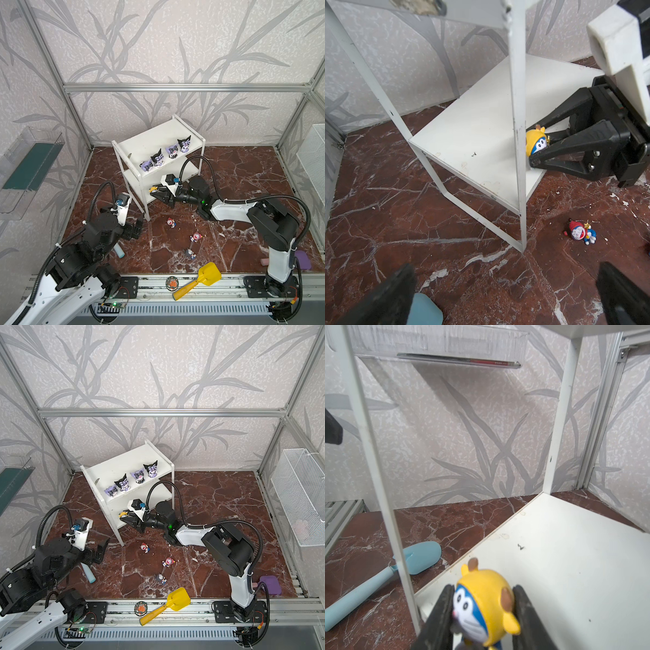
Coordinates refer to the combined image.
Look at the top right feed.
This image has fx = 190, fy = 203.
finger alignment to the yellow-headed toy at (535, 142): 0.03m to the right; 0.02m up
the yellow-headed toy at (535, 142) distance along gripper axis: 0.12m
